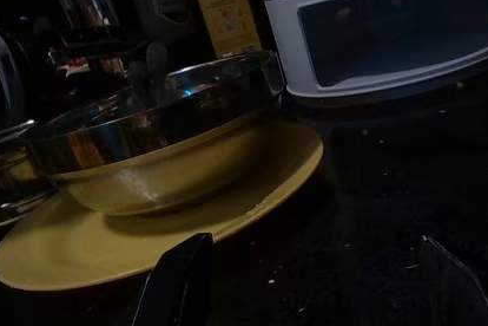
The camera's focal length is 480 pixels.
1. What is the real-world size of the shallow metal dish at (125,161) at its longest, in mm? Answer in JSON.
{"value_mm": 128}
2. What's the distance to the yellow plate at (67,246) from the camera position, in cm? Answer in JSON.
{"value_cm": 29.1}
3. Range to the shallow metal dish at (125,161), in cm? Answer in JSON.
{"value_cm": 24.3}
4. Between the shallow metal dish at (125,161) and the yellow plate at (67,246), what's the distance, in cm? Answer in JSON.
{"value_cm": 8.6}
